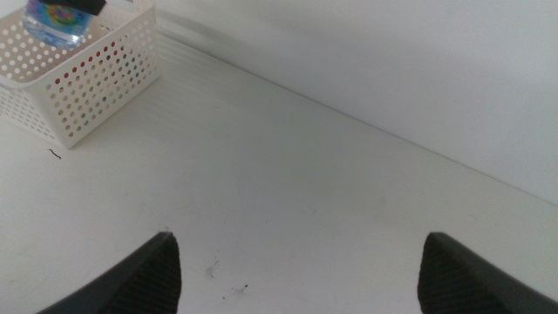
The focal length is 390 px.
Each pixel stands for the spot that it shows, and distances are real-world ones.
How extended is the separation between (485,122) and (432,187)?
0.404 ft

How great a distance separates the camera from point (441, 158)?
667mm

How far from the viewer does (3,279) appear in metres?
0.49

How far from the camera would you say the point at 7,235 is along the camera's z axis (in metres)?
0.53

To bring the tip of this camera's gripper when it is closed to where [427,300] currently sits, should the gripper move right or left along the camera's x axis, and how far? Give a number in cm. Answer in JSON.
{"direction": "right", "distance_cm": 3.5}

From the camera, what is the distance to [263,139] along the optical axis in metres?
0.67

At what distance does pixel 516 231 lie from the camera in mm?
574

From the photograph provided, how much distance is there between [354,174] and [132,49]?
41.8cm

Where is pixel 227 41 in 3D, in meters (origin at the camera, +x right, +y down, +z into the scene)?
(-0.099, -0.225, 0.773)

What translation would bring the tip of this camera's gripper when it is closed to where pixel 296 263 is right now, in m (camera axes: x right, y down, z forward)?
(0.017, 0.113, 0.412)

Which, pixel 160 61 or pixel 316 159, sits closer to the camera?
pixel 316 159

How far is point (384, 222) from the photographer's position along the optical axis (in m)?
0.58

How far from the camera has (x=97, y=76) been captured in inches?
24.16

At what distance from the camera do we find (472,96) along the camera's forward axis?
1.849 ft

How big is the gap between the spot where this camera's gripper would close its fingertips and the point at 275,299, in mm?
407

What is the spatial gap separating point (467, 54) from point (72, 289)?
1.930 ft

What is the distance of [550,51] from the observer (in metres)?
0.47

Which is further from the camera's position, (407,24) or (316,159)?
(316,159)

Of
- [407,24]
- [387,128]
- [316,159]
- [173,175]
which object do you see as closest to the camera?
[407,24]

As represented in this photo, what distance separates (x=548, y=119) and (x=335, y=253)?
1.100 feet

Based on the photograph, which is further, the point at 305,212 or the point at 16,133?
the point at 16,133

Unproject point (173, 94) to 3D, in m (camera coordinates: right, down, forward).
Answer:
(-0.195, -0.115, 0.734)

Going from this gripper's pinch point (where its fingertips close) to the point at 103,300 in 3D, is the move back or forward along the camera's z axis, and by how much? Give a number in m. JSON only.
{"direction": "back", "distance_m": 0.041}

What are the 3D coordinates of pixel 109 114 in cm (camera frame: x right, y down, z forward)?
(-29.1, -7.2, 68.2)

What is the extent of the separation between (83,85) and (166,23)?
0.997ft

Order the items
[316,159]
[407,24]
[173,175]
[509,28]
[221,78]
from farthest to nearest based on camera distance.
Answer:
[221,78] > [316,159] > [173,175] > [407,24] > [509,28]

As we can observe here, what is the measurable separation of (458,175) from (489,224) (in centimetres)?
9.4
